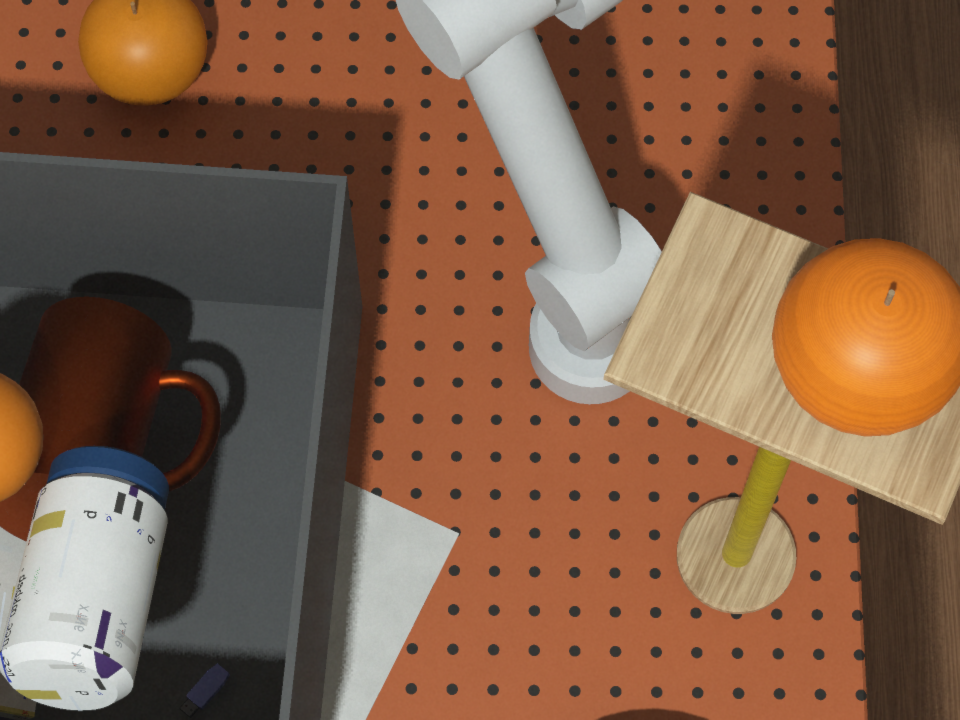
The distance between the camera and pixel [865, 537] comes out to 1.97 meters.
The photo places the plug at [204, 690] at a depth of 1.21 meters.
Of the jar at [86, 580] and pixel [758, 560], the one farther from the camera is pixel [758, 560].
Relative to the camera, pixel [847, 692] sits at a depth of 1.22 meters.
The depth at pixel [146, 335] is 1.20 meters.
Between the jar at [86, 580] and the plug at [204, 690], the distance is 0.18 meters.
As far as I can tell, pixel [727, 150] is 1.33 meters from the camera.
